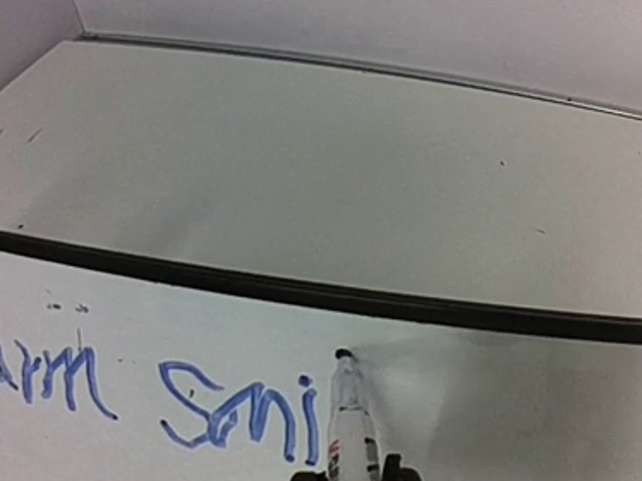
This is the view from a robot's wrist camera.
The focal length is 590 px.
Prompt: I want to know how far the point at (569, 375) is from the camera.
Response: approximately 14.1 centimetres

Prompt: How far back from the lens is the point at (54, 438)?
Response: approximately 19.3 centimetres

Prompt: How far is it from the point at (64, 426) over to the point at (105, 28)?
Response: approximately 73.9 centimetres

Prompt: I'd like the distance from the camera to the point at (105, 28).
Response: approximately 78.8 centimetres

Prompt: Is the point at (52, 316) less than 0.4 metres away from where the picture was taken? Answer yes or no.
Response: yes

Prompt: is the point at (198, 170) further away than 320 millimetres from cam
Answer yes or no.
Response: yes

